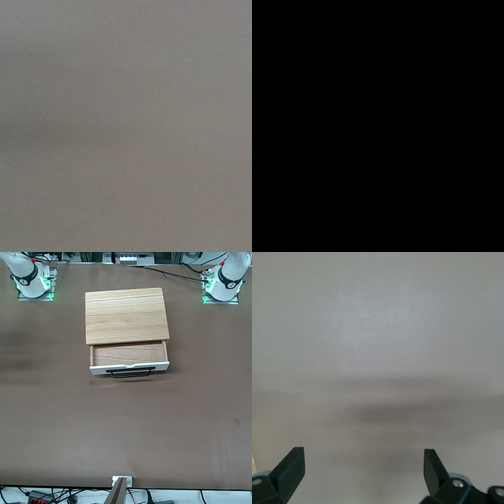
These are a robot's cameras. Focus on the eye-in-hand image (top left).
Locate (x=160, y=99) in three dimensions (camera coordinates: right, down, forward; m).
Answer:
(0.044, -0.033, 0.588)

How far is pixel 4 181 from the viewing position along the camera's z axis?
2.123 ft

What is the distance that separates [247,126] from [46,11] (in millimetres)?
286

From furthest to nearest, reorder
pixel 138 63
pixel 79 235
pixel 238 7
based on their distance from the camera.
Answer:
pixel 79 235, pixel 138 63, pixel 238 7

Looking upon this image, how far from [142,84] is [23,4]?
0.172 meters

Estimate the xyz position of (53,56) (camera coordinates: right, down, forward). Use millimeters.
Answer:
(-87, -86, 588)

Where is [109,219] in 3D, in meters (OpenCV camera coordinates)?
(-0.020, 0.125, 0.646)

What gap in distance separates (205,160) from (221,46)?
14.9cm

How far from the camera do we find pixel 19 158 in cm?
63.4

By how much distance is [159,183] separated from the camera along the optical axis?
24.49 inches

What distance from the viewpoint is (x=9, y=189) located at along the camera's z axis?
65.0 cm

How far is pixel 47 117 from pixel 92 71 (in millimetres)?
84

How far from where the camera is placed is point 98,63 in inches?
22.98

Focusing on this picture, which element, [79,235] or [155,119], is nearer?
[155,119]

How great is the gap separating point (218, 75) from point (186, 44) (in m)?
0.056

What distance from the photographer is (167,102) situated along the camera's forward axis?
1.929 ft

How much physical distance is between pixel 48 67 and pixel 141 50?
11.6cm

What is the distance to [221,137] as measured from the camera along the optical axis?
1.947 feet

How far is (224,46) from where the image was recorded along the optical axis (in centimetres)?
55.8

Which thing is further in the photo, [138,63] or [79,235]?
[79,235]

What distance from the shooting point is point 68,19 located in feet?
1.877

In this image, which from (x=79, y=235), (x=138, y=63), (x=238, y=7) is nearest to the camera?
(x=238, y=7)

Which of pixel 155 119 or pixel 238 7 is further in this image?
pixel 155 119
